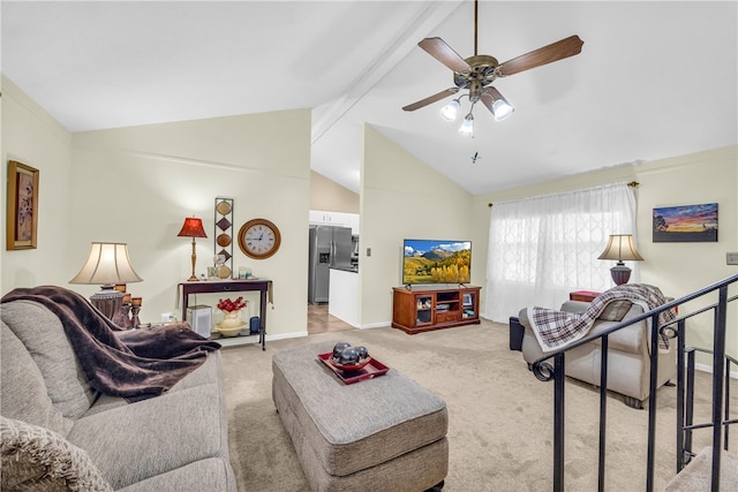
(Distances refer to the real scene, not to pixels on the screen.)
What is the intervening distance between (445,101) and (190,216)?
3.09 metres

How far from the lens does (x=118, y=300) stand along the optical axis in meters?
2.30

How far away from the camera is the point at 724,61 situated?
227 centimetres

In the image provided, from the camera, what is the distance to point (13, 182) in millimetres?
2066

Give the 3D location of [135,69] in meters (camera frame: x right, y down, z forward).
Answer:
(-1.59, -1.20, 2.18)

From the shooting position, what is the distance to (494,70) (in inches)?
78.3

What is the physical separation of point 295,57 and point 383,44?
77 cm

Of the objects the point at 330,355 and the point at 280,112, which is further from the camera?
the point at 280,112

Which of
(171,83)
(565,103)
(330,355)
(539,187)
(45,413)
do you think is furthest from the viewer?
(539,187)

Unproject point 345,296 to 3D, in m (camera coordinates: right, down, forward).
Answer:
(-0.37, 0.79, 4.99)

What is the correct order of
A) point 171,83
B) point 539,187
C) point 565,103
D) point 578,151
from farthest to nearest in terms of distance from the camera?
point 539,187
point 578,151
point 565,103
point 171,83

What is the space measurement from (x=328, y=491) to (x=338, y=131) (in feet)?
15.0

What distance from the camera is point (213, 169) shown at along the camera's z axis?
12.0 feet

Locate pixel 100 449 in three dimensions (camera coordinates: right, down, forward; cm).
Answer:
(-94, 71, 112)

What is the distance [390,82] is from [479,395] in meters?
3.13

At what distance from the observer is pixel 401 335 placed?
4.21 m

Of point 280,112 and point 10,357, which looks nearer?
point 10,357

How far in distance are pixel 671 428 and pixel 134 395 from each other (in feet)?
10.4

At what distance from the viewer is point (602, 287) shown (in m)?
3.94

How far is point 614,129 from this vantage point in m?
3.21

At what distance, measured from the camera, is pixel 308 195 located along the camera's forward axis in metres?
4.12

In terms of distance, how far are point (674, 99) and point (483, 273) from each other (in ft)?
11.1

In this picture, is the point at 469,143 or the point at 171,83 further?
the point at 469,143
